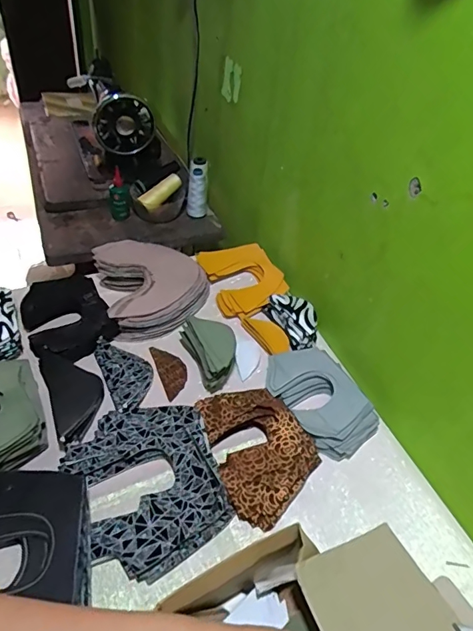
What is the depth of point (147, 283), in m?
0.793
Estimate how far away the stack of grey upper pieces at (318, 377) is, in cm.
69.2
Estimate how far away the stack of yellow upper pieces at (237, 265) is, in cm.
89.3
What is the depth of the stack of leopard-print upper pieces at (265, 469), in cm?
62.3
